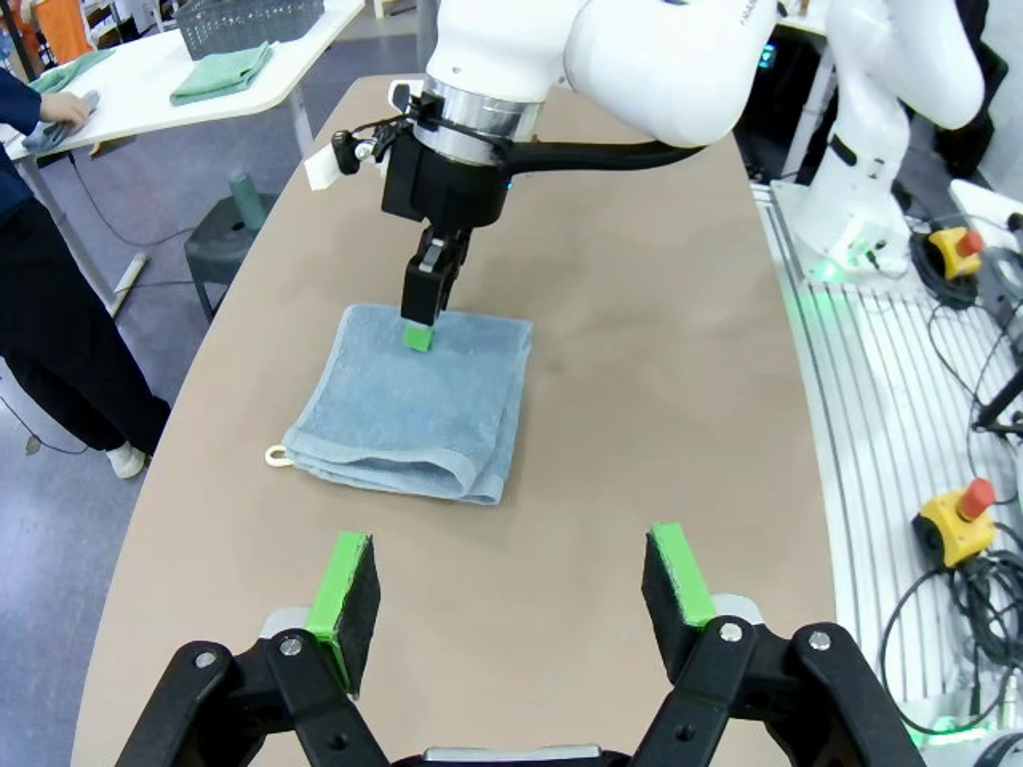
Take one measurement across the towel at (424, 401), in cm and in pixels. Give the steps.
True size ≈ 18.2 cm
Endpoints: (318, 386), (518, 415)
Size in the image = sqrt((518 - 318)^2 + (415 - 386)^2) = 202 px
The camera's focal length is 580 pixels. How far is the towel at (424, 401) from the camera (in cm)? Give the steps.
Distance = focal length * true size / size in the image = 580 * 18.2 / 202 = 52.3 cm
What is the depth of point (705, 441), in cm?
47.4
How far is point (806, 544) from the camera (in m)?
0.420
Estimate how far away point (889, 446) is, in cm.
62.1
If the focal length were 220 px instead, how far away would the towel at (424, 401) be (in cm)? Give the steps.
Distance = focal length * true size / size in the image = 220 * 18.2 / 202 = 19.8 cm
